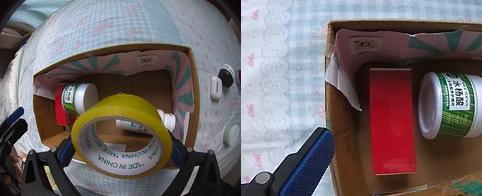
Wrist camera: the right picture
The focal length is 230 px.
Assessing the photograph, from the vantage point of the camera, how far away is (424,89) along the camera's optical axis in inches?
8.84

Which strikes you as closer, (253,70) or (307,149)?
(307,149)

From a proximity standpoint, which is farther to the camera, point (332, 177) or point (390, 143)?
point (390, 143)

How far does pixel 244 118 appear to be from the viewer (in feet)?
0.854

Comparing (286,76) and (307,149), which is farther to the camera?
(286,76)

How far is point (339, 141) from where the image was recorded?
0.175m

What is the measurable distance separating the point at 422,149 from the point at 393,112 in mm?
71

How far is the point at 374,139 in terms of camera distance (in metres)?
0.213

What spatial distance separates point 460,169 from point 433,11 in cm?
20.1

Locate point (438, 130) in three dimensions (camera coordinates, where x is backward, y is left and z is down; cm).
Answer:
(-19.8, -7.0, 3.1)

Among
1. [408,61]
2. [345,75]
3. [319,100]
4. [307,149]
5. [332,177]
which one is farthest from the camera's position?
[319,100]

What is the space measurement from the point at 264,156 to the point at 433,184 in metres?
0.205

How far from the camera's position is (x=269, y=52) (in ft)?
0.867

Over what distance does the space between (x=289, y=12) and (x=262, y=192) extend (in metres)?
0.240

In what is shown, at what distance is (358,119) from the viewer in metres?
0.250

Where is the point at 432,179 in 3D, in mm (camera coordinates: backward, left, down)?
(-248, -78, 99)

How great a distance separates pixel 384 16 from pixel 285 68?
13.6cm

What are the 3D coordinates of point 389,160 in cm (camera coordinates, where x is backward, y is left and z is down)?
(-21.1, -2.5, 6.0)

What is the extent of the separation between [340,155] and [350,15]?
0.557 feet

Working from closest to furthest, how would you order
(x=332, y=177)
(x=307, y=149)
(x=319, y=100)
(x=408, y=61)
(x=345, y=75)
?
1. (x=307, y=149)
2. (x=332, y=177)
3. (x=345, y=75)
4. (x=408, y=61)
5. (x=319, y=100)

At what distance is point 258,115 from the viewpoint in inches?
10.25

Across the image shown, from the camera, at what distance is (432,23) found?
16.2 cm

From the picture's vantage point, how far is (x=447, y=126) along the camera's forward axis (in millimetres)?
195
